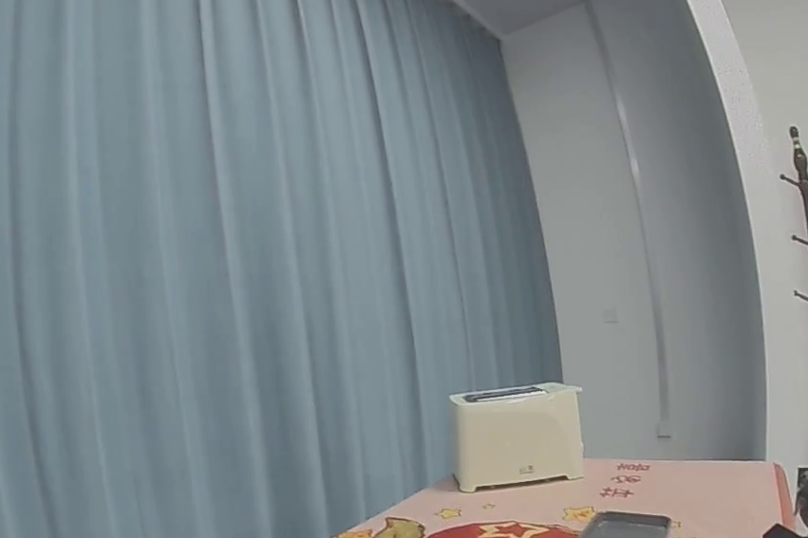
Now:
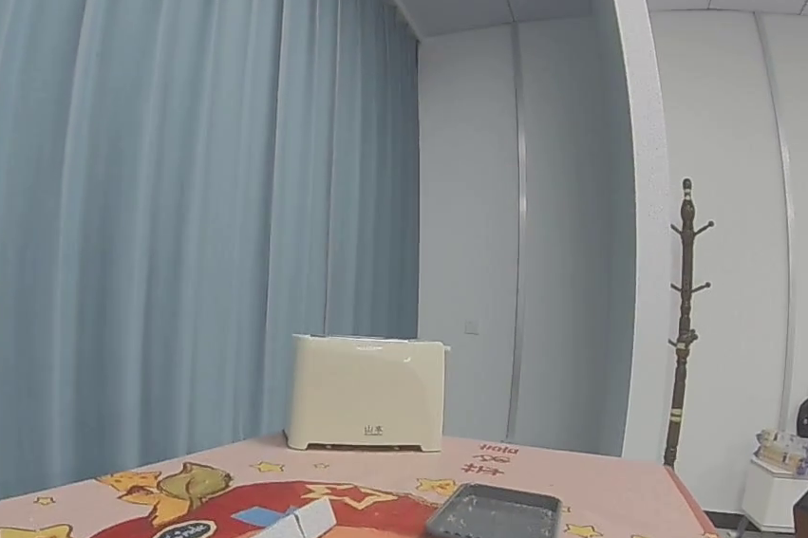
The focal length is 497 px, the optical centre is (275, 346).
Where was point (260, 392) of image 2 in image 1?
[420, 424]
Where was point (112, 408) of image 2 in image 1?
[300, 463]
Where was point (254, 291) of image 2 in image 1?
[401, 333]
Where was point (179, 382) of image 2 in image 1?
[351, 429]
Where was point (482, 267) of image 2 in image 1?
[609, 252]
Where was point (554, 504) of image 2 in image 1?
[665, 522]
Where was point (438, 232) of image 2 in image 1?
[559, 226]
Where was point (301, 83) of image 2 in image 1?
[402, 127]
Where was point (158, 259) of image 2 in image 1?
[316, 329]
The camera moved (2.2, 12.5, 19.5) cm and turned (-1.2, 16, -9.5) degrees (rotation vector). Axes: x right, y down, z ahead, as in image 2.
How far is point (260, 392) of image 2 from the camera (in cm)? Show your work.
Match in image 1: (420, 424)
Lens distortion: small
With the camera's turn undone = (420, 424) rotated by (1.2, -16, 9.5) degrees = (264, 421)
Parallax in y = 421 − 392 = 29 px
Pixels from centre = 421 − 346 = 75 px
Depth = (focal length × move down − pixels from centre × move ahead) ÷ parallax = (497 × 12.5 − 75 × 19.5) ÷ 29 = (6212.5 − 1462.5) ÷ 29 = 4750 ÷ 29 = 163.8 cm
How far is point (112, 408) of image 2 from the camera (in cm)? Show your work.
Match in image 1: (300, 463)
Lens distortion: small
With the camera's turn undone = (300, 463) rotated by (1.2, -16, 9.5) degrees = (140, 446)
Parallax in y = 446 − 408 = 38 px
Pixels from centre = 446 − 346 = 100 px
Depth = (focal length × move down − pixels from centre × move ahead) ÷ parallax = (497 × 12.5 − 100 × 19.5) ÷ 38 = (6212.5 − 1950) ÷ 38 = 4262.5 ÷ 38 = 112.2 cm
